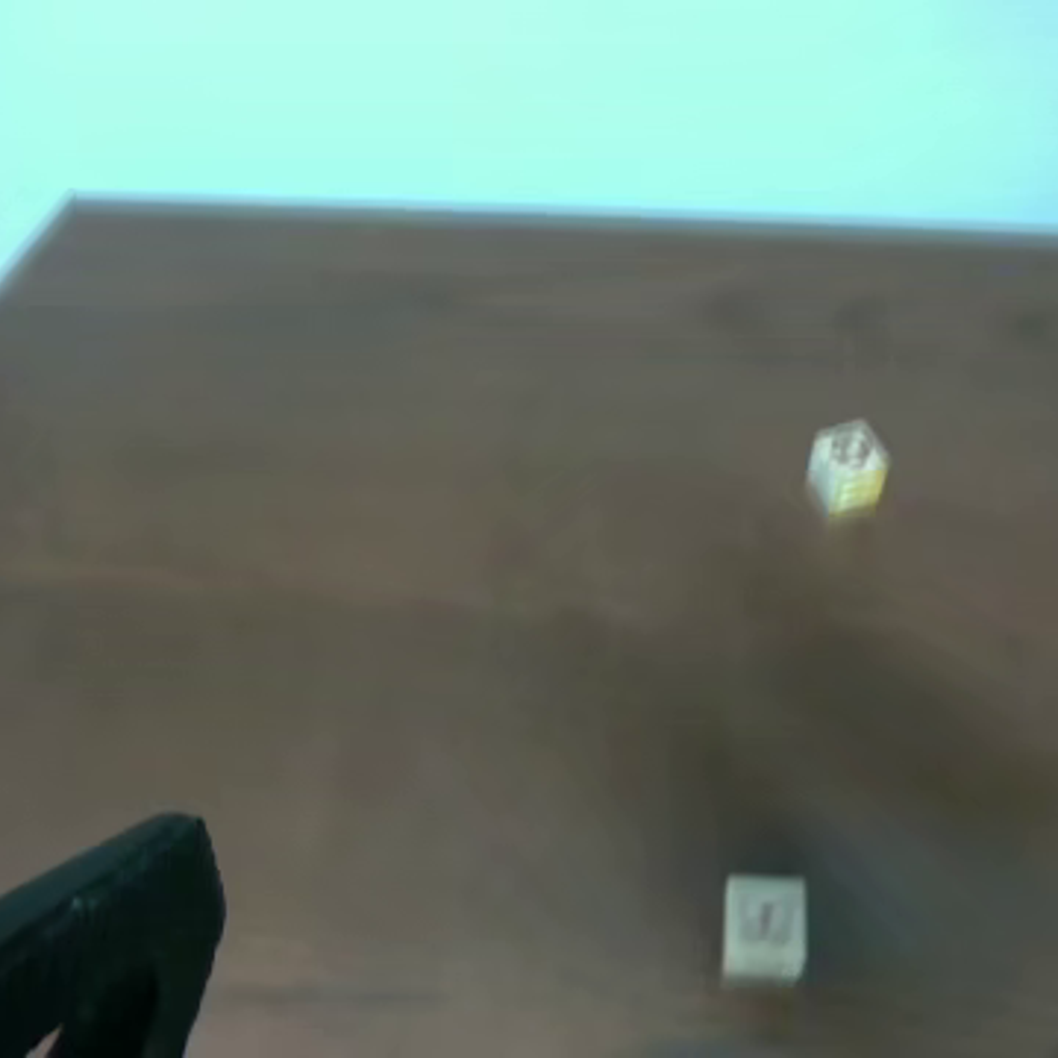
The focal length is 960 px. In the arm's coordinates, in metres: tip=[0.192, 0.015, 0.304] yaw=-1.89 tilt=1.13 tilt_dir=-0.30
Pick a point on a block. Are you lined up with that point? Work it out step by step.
Block: at (762, 959)
Where the gripper would land if lowered vertically: below the image
Offset right in the image ≈ 0.036 m
Offset up in the image ≈ 0.066 m
Image right, in the arm's axes = (cos(yaw), sin(yaw)) = (cos(-1.89), sin(-1.89)) = (-0.314, -0.949)
Image up, in the arm's axes = (-sin(yaw), cos(yaw)) = (0.949, -0.314)
Move = offset right * image right + offset up * image up = 0.036 * (-0.314, -0.949) + 0.066 * (0.949, -0.314) = (0.051, -0.055) m
Goal = tip + move = (0.192, 0.015) + (0.051, -0.055) = (0.243, -0.040) m
Length of the move = sqrt(0.051^2 + (-0.055)^2) = 0.075 m
Lined up (within 0.02 m)? 0.075 >= 0.02, so no
